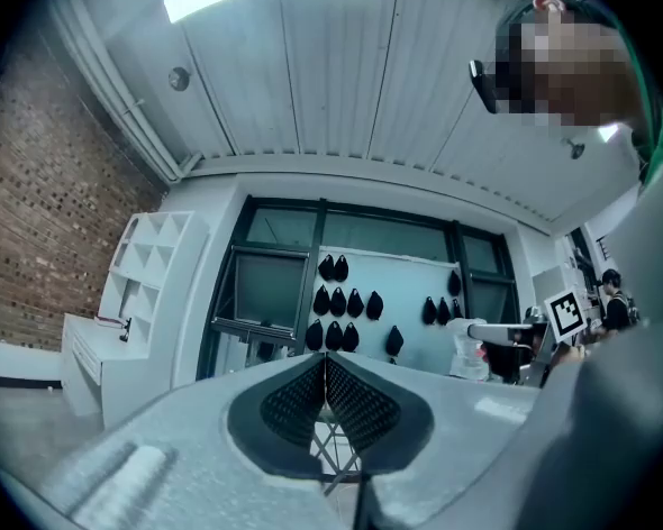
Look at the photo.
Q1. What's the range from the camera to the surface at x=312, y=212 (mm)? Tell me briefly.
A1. The range from the camera to the surface at x=312, y=212 is 2071mm.

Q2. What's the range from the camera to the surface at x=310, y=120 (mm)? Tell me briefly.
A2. The range from the camera to the surface at x=310, y=120 is 1326mm.

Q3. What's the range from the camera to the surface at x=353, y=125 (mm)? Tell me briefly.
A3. The range from the camera to the surface at x=353, y=125 is 1339mm.

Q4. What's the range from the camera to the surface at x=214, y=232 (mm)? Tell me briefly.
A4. The range from the camera to the surface at x=214, y=232 is 1425mm.

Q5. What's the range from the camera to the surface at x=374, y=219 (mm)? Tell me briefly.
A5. The range from the camera to the surface at x=374, y=219 is 2062mm.

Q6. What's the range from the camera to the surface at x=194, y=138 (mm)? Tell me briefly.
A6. The range from the camera to the surface at x=194, y=138 is 1391mm.

